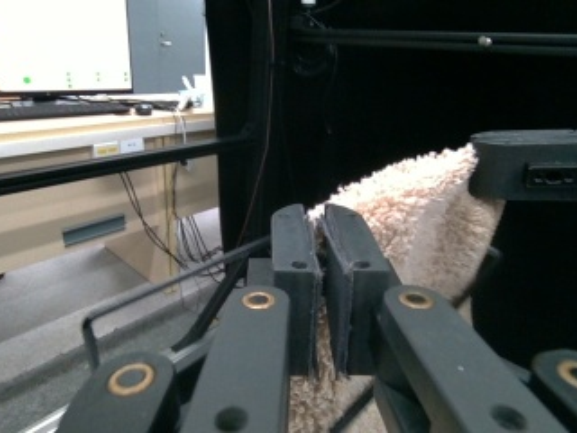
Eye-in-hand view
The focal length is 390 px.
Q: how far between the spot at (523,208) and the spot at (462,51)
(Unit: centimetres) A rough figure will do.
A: roughly 41cm
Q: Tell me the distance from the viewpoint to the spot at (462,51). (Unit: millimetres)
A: roughly 899mm
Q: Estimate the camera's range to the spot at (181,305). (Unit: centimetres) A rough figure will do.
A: roughly 156cm
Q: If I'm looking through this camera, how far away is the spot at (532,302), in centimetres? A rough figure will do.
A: roughly 105cm
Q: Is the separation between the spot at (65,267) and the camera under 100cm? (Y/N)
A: N
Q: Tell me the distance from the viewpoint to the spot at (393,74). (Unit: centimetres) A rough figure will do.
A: roughly 109cm
